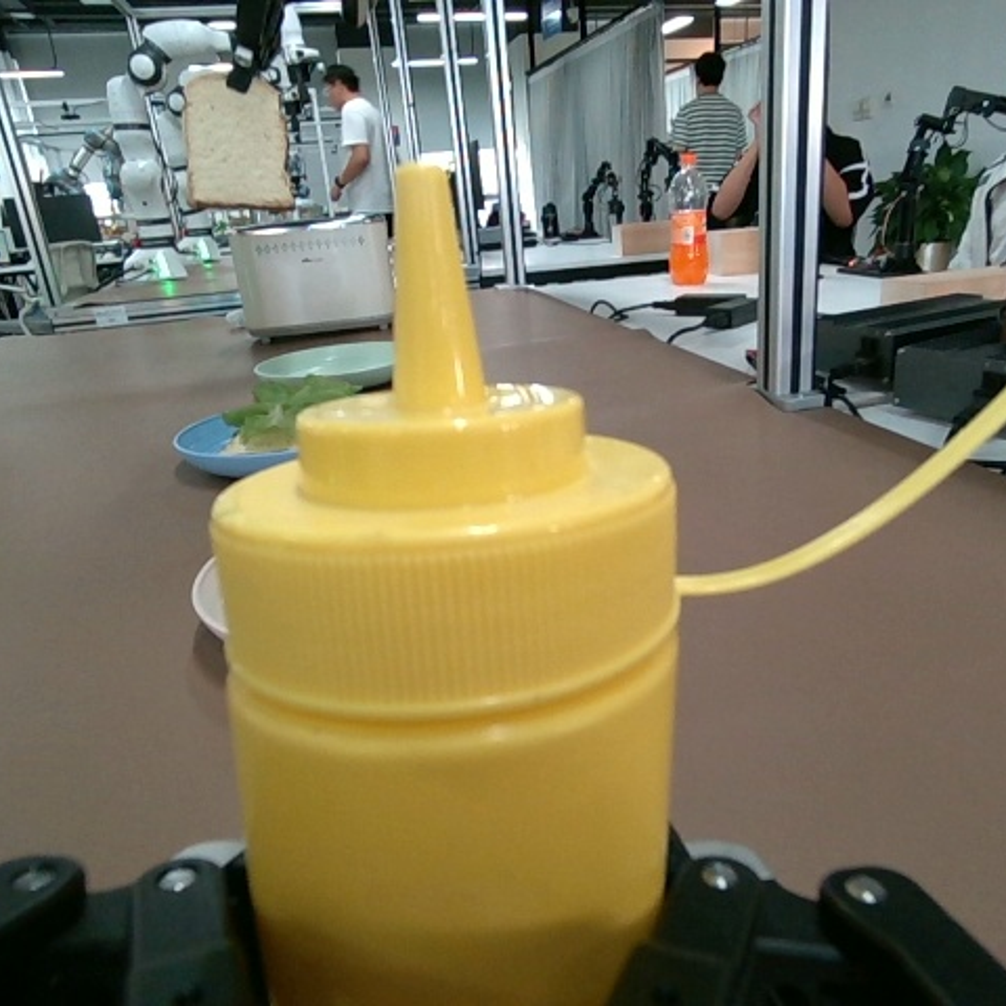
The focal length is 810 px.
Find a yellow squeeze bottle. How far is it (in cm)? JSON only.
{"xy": [451, 596], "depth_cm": 8.0}
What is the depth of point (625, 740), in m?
0.092
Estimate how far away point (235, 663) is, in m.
0.091
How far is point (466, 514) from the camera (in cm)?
8.4
